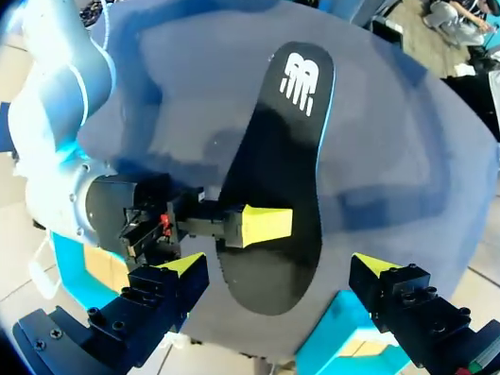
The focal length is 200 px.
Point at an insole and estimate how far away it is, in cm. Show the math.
Pixel: (267, 275)
Endpoints: (228, 174), (314, 181)
Size in the image = sqrt((314 - 228)**2 + (181 - 174)**2) = 86 px
True size ~ 6.6 cm
Distance from the camera = focal length * true size / size in the image = 200 * 6.6 / 86 = 15.3 cm
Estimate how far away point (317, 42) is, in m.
0.367
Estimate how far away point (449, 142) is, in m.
0.409
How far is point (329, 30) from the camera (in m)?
0.363
